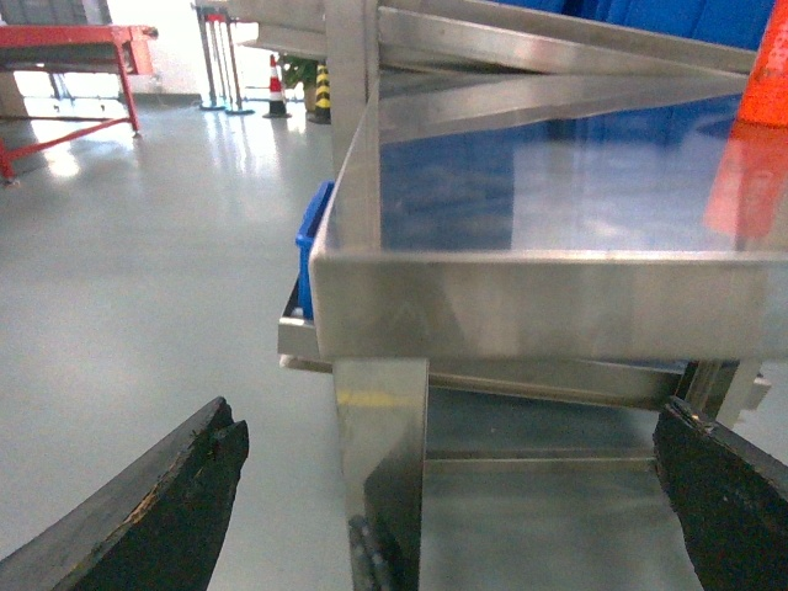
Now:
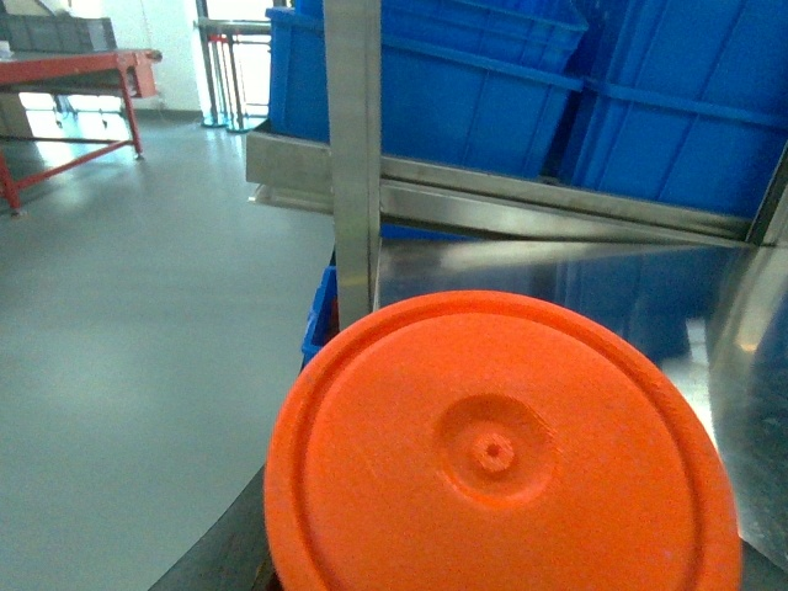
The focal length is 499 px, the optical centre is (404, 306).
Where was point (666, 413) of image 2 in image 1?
moved
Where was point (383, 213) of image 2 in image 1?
[382, 46]
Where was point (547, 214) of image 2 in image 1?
[566, 47]
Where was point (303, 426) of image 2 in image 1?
moved
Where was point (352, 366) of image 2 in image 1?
moved
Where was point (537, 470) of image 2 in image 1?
out of view
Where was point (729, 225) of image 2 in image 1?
hidden
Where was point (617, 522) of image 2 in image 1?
out of view
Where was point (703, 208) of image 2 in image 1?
[741, 50]
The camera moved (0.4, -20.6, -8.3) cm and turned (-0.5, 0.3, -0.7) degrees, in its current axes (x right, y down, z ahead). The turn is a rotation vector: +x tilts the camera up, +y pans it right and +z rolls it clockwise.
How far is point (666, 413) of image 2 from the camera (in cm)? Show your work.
In image 1: it moved, so can't triangulate
Depth by eye ≈ 6.6 cm
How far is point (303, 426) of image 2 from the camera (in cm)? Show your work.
In image 1: it moved, so can't triangulate
Depth by eye ≈ 6.6 cm
